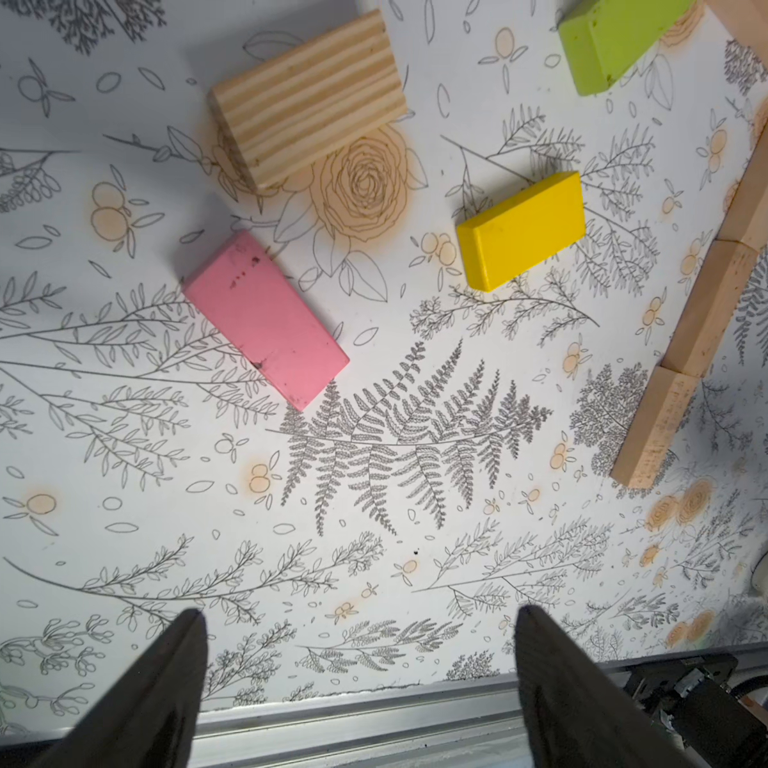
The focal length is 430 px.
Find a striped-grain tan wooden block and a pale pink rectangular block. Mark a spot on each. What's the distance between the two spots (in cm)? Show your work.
Striped-grain tan wooden block: pixel (309, 96), depth ≈ 13.6 cm
Pale pink rectangular block: pixel (264, 319), depth ≈ 15.2 cm
Gap across the image ≈ 6.6 cm
Depth gap = 15.2 − 13.6 = 1.6 cm
Total distance = √(gap across the image² + depth gap²) = √(6.6² + 1.6²) = 6.8 cm
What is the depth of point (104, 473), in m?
0.162
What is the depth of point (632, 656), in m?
0.395
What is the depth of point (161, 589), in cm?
18.7
